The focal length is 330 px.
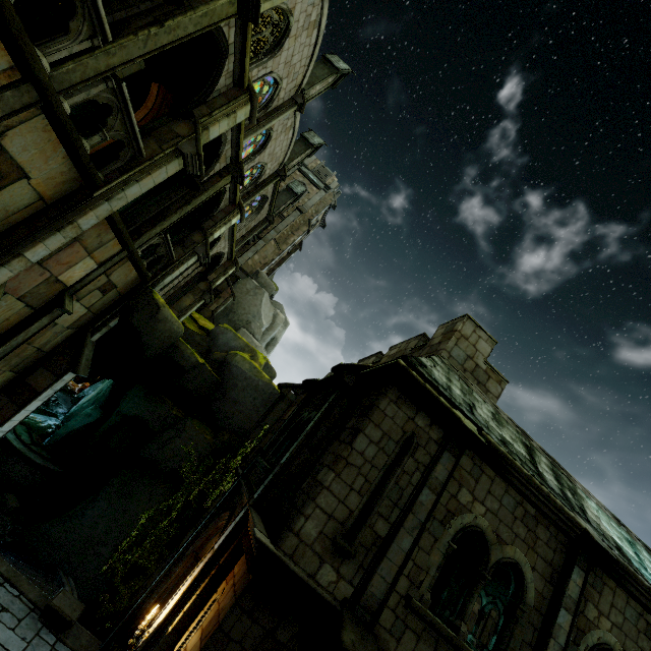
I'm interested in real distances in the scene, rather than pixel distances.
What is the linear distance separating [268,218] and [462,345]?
24233mm

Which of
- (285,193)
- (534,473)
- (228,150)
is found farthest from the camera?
(285,193)

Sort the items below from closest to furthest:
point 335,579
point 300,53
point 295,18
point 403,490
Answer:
point 335,579, point 403,490, point 295,18, point 300,53

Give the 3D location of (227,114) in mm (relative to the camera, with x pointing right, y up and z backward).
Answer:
(-2990, 6429, -9914)

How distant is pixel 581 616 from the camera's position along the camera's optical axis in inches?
271

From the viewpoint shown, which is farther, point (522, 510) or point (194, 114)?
point (194, 114)

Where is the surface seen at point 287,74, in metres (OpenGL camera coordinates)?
(-1.96, 12.91, -16.77)

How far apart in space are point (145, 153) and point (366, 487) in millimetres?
9852

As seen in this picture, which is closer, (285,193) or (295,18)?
(295,18)

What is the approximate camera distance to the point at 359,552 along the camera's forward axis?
6.06m

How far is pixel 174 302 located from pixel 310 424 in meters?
14.3

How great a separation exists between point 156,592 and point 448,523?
8.65 metres

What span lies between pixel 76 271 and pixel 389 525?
436 inches

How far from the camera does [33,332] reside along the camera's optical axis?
9.91 m

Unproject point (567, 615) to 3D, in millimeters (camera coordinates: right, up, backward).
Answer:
(4926, -5921, -6637)

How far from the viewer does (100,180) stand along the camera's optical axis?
26.2 feet

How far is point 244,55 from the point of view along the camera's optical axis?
921 cm

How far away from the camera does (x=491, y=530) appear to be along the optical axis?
679cm

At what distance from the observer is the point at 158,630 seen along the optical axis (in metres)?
6.41

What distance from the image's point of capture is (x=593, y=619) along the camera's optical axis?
6.95 m

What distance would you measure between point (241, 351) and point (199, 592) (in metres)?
15.4

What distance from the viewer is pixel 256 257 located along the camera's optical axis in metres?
31.9

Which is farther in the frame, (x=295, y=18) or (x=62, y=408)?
(x=62, y=408)
